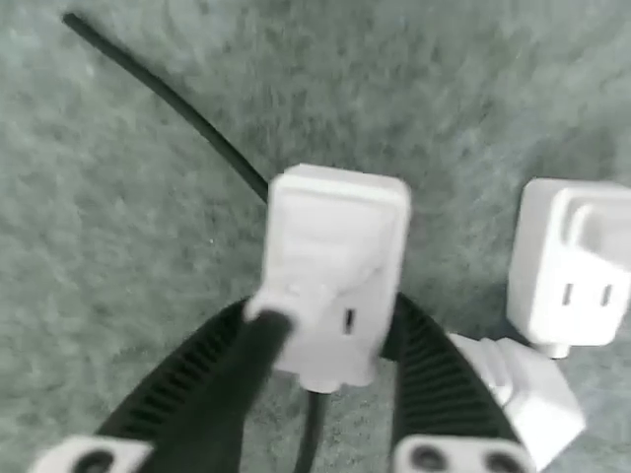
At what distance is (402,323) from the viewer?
11.4cm

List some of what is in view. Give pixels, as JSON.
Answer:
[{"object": "black cord", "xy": [164, 91]}]

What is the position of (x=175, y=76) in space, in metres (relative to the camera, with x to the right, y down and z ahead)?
(-0.045, -0.048, 0.133)

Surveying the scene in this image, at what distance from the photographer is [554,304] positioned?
13.3cm

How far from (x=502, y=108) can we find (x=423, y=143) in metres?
0.027

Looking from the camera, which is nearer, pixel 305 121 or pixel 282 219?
pixel 282 219

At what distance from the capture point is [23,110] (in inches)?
5.21

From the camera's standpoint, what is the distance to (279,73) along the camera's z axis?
5.29 inches

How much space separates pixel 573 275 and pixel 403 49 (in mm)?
83

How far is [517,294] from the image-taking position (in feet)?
0.473

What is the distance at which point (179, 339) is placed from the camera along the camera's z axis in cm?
14.9

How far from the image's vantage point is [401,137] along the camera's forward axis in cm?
14.0

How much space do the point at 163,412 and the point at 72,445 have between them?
0.015 metres

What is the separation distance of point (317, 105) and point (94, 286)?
0.300 ft

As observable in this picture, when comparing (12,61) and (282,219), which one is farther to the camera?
(12,61)

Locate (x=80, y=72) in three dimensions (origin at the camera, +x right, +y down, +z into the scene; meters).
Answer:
(-0.072, -0.049, 0.131)

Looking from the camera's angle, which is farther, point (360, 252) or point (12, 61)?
point (12, 61)

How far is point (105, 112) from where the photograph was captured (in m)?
0.134
